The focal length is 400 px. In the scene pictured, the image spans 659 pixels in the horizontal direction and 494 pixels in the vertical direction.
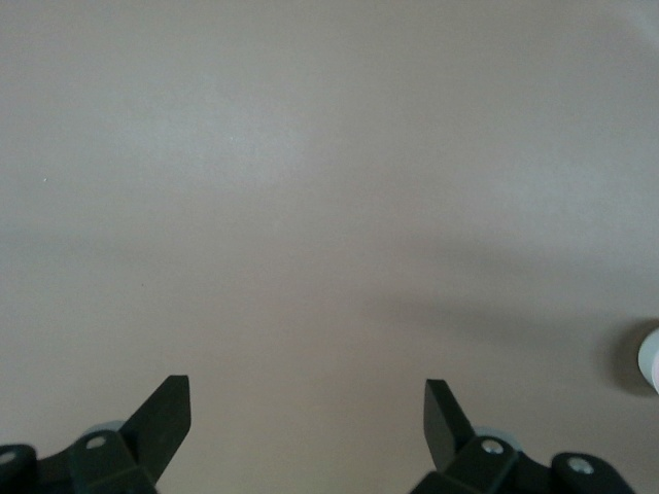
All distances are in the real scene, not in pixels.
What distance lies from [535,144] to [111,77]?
607mm

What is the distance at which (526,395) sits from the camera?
597 millimetres

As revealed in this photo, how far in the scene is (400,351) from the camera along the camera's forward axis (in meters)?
0.60

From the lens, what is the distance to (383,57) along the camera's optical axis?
1.792 ft

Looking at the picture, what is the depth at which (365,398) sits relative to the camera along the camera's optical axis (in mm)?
608

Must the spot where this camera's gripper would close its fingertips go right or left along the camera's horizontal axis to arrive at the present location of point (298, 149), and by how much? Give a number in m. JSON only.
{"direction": "left", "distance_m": 0.039}

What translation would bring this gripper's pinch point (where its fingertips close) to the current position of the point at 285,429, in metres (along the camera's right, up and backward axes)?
(-0.063, -0.216, -0.455)

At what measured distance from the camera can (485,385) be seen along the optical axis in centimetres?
59.7

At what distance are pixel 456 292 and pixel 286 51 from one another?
0.42 metres

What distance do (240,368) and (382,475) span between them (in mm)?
279

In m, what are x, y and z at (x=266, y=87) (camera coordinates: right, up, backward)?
(-0.093, 0.229, -0.558)

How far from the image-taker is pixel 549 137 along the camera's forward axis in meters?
0.55

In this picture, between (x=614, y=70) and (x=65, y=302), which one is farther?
(x=65, y=302)

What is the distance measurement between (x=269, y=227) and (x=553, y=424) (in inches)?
20.50

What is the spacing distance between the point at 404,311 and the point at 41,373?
22.65 inches

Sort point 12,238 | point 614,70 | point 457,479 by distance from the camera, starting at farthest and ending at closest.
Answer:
point 12,238
point 614,70
point 457,479

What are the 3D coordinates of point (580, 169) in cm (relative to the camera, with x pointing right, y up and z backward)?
(34.7, 11.5, -55.4)

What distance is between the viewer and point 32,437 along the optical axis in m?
0.64

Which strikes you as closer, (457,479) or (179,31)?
(457,479)

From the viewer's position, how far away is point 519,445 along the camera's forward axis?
606mm

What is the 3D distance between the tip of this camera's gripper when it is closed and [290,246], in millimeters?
428

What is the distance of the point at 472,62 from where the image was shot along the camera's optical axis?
542 mm

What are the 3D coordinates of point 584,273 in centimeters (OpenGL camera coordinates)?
(36.3, -3.2, -57.2)

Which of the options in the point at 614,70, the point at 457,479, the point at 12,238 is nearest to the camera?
the point at 457,479

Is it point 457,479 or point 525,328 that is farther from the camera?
point 525,328

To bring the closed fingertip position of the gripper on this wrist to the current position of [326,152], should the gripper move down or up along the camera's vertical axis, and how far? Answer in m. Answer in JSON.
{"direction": "up", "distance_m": 0.202}

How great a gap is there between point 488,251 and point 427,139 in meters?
0.18
